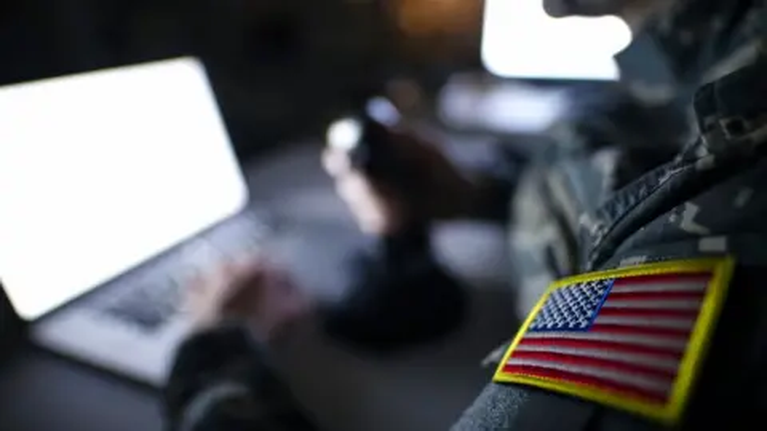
### What's the distance from my viewpoint to the yellow border on patch? Tell me briefly.
About 12.8 inches from the camera.

### Can you measure the spot at pixel 109,86 to the yellow border on patch seen at 691,350? Tell me briefly.
They're about 11.3 inches apart.

### So how far is the spot at pixel 85,344 from the spot at pixel 761,146? Tell me briefly.
I'd say 11.8 inches.

### What's the range from the camera to the spot at pixel 758,109? Tell me briefly.
The spot at pixel 758,109 sits about 14.0 inches away.

### 11 inches — is the spot at pixel 85,344 closer than that to the camera? (Y/N)
N

